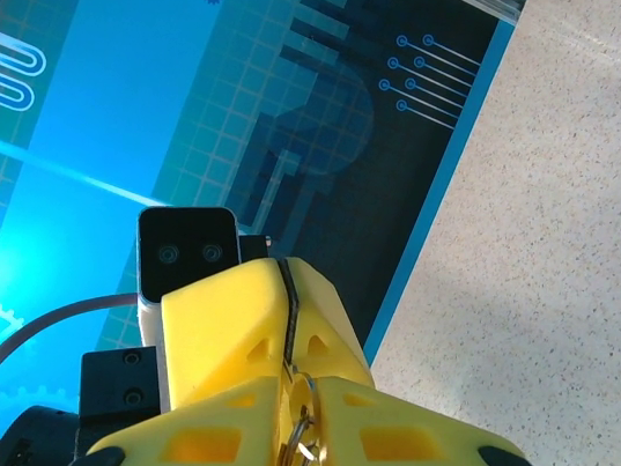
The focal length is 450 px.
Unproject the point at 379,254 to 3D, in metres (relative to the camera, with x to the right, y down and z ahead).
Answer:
(0.116, 0.037, 0.766)

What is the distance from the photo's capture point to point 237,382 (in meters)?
0.095

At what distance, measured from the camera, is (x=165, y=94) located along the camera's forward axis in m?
0.676

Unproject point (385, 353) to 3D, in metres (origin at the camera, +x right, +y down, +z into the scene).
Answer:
(0.110, 0.177, 0.673)

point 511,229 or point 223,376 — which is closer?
point 223,376

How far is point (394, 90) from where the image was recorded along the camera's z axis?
0.730m

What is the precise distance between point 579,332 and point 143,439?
1.270ft

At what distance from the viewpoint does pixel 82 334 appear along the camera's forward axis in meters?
0.696

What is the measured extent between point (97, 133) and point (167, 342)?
65.3 cm

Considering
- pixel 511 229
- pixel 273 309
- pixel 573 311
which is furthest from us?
pixel 511 229

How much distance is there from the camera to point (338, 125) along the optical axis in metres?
0.724

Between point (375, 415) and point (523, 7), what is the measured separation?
29.42 inches

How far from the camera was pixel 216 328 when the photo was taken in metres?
0.099

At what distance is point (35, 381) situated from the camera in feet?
2.286

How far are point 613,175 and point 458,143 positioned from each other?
340 millimetres

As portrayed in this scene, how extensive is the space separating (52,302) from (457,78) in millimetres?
738

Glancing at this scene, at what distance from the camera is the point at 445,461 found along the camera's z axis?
6.1 cm

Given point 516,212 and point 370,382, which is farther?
point 516,212

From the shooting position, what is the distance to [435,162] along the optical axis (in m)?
0.759

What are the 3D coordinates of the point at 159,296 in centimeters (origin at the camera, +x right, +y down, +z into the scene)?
(-6.0, 2.5, 17.7)

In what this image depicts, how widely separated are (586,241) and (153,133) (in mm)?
578

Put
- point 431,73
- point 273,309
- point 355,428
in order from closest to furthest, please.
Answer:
point 355,428 < point 273,309 < point 431,73

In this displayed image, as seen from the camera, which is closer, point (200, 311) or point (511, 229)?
point (200, 311)
